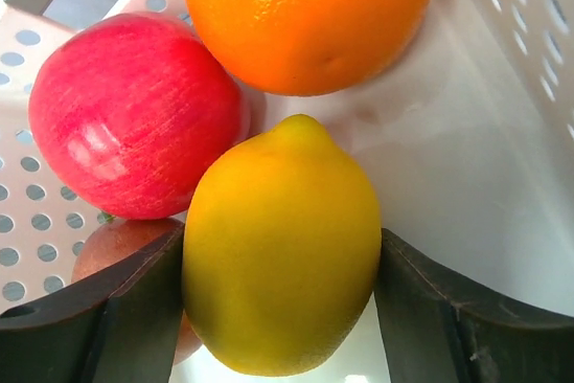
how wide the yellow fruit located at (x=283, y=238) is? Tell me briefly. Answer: The yellow fruit located at (x=283, y=238): about 5.6 centimeters.
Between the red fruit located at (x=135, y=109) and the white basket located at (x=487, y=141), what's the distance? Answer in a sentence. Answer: The distance is about 11.4 centimeters.
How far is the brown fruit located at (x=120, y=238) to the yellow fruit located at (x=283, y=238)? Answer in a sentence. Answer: The distance is about 8.6 centimeters.
